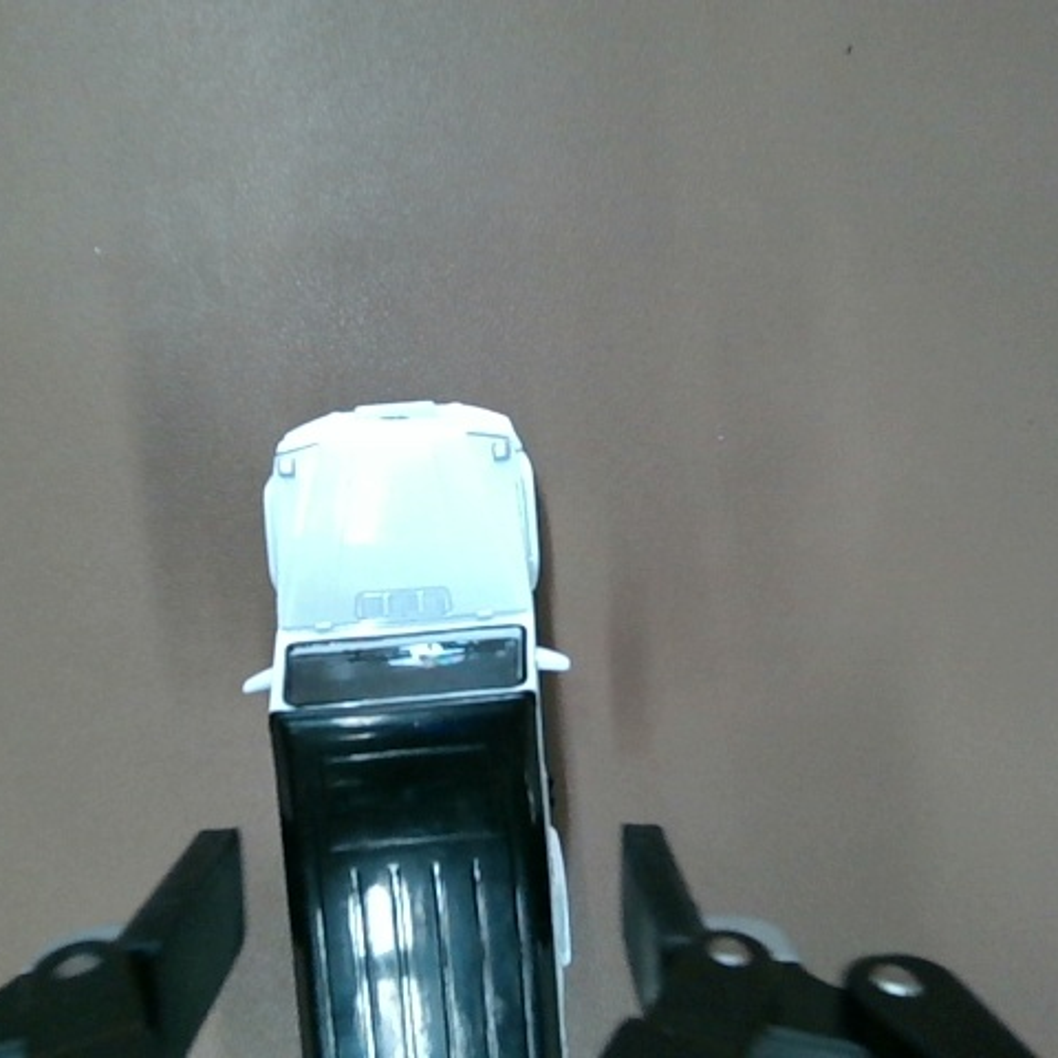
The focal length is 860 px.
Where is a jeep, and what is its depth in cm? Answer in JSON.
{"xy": [408, 728], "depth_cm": 13.6}
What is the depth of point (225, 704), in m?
0.184
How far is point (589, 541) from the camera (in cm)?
18.5
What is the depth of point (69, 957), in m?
0.110
